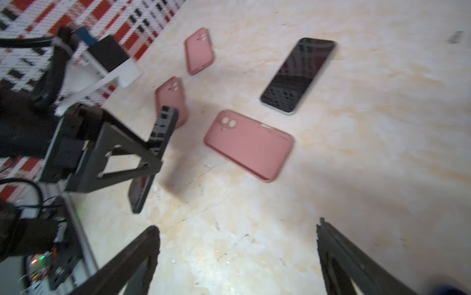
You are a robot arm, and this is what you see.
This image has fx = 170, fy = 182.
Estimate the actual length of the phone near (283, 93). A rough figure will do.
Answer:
My estimate is 0.14 m.
